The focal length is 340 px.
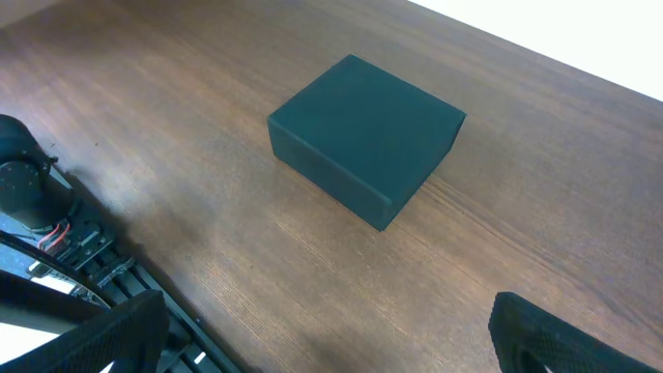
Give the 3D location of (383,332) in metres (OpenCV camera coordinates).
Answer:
(0.064, 0.169, 0.386)

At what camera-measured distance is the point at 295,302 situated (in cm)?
40.5

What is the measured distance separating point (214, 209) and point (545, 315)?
1.480ft

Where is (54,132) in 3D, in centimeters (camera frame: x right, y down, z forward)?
(-46.0, -8.9, 55.9)

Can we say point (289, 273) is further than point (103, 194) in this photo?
No

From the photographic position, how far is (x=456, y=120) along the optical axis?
44.9 centimetres

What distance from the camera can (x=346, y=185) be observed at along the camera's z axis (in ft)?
1.40

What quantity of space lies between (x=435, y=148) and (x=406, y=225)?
0.11 metres

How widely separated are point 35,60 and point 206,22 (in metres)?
0.34

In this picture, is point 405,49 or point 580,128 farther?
point 405,49

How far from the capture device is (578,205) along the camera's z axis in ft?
1.54

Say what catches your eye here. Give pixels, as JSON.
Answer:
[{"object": "black rail", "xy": [62, 268]}]

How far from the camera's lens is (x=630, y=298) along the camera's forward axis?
40.2 cm

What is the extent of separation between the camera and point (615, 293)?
0.41 meters

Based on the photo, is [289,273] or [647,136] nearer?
[289,273]

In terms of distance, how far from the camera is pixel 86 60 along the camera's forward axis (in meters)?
0.66

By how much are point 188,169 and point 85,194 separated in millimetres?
150

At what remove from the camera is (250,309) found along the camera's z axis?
0.40 metres
